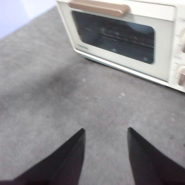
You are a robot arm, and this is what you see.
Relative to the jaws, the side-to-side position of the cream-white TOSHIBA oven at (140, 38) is 3 in to the right.
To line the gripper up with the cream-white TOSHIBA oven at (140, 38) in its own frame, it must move 2 in up.
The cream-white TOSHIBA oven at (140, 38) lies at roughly 14 in from the camera.
